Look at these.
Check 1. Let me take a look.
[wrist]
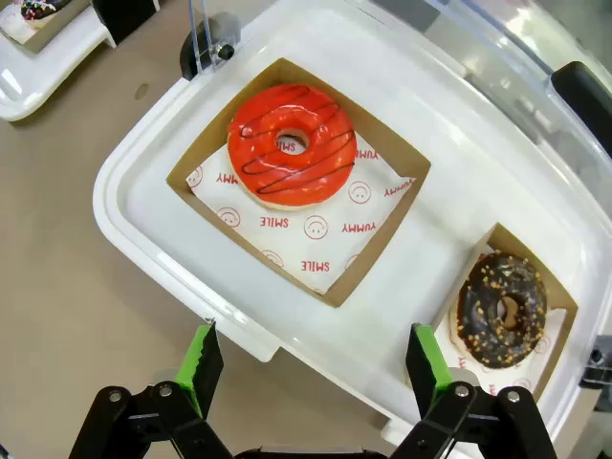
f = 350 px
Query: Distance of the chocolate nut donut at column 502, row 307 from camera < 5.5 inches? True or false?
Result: false
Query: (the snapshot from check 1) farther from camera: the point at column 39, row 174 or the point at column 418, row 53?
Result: the point at column 418, row 53
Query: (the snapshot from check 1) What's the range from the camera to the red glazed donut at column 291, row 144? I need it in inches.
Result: approx. 9.8 inches
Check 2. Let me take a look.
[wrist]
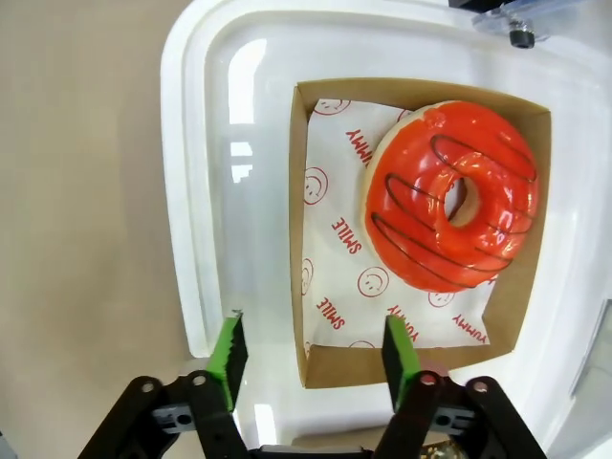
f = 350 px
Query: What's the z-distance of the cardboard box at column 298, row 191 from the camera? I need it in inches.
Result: approx. 6.2 inches
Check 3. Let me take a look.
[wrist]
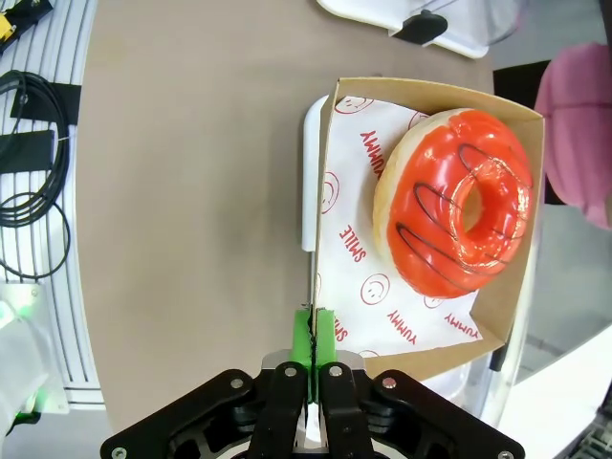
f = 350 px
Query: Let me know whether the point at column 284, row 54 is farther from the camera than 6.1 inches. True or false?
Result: true
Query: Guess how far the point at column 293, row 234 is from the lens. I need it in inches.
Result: approx. 15.9 inches
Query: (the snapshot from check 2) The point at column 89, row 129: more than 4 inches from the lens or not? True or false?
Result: true
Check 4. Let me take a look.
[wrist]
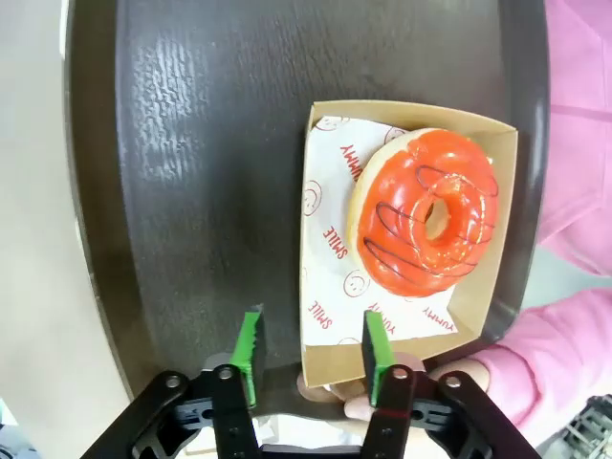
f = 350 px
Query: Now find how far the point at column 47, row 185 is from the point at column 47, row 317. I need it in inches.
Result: approx. 6.6 inches
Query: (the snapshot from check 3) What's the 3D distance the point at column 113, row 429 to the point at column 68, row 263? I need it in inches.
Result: approx. 9.9 inches
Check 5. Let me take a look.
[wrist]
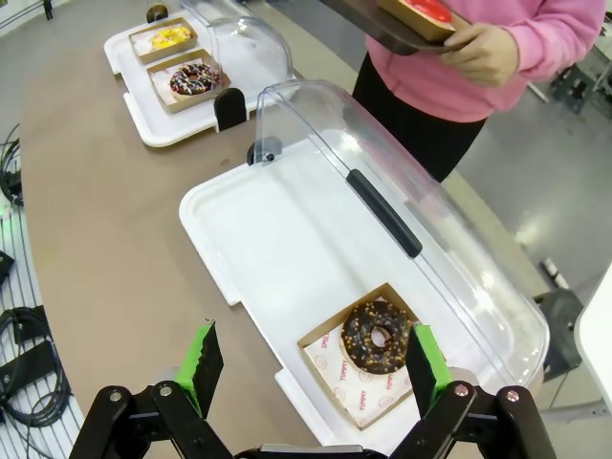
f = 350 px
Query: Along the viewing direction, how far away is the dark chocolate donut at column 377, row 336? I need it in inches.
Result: approx. 16.2 inches
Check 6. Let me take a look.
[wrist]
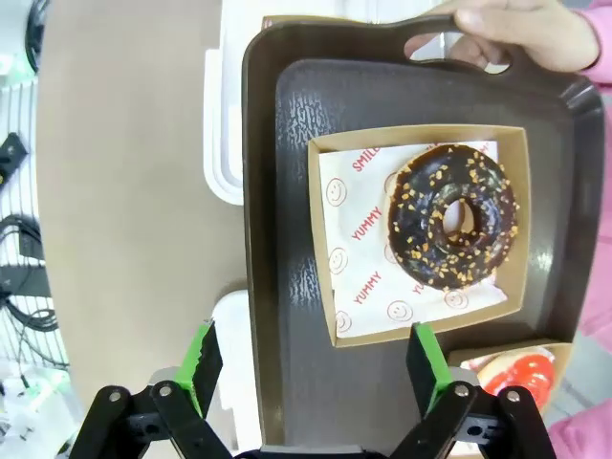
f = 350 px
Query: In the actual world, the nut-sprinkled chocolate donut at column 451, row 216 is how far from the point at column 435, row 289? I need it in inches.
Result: approx. 2.1 inches
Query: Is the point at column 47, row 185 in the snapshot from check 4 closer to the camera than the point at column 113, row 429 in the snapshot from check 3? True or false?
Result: true
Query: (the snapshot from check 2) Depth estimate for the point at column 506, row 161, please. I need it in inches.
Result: approx. 5.3 inches
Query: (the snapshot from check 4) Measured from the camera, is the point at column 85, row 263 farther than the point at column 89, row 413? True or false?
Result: false
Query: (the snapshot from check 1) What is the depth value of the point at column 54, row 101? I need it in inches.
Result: approx. 9.7 inches
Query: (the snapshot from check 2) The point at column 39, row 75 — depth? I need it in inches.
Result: approx. 5.4 inches
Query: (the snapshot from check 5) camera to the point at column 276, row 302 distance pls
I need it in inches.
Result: approx. 17.3 inches
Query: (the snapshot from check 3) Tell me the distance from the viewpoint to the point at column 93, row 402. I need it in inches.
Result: approx. 18.6 inches
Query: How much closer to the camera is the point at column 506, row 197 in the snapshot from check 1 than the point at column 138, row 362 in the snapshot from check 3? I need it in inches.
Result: 2.8 inches
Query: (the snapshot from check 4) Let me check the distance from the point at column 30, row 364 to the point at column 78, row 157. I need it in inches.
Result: approx. 11.8 inches
